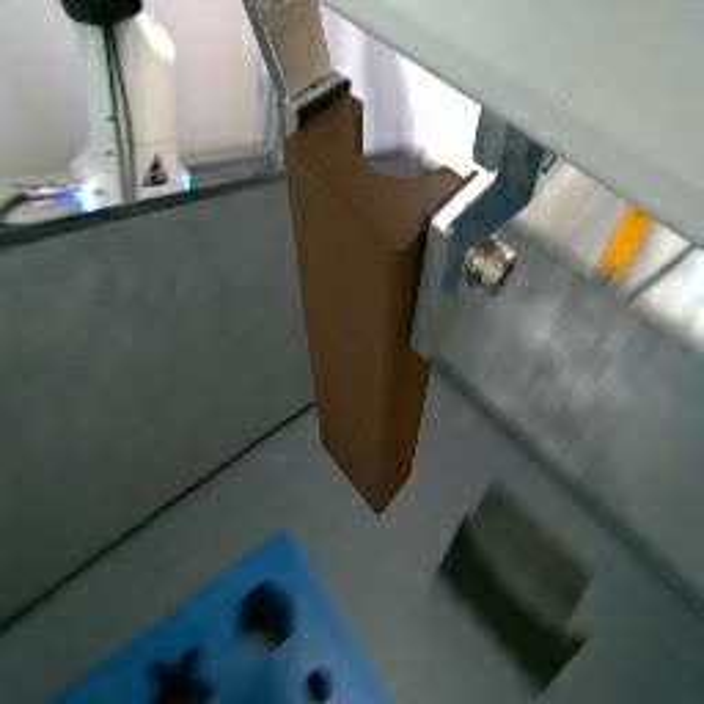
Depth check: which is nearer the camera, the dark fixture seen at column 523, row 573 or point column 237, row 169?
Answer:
the dark fixture seen at column 523, row 573
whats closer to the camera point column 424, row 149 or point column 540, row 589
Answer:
point column 540, row 589
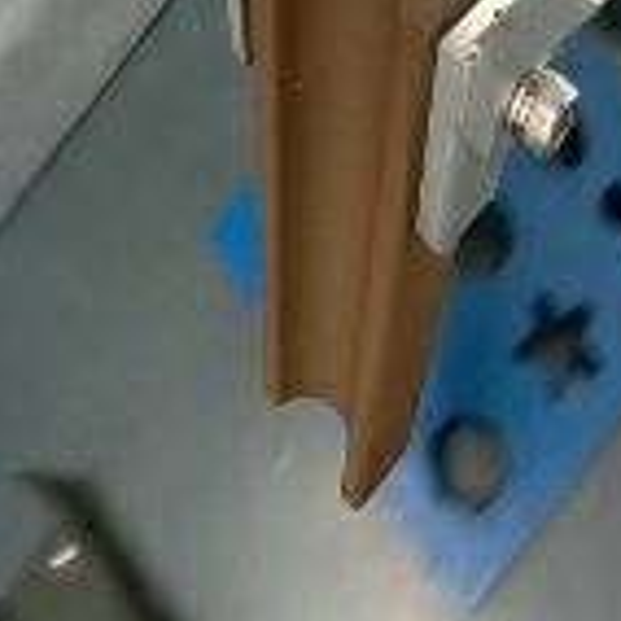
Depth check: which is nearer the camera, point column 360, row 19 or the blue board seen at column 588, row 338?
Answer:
point column 360, row 19
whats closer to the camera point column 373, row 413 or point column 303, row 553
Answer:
point column 373, row 413
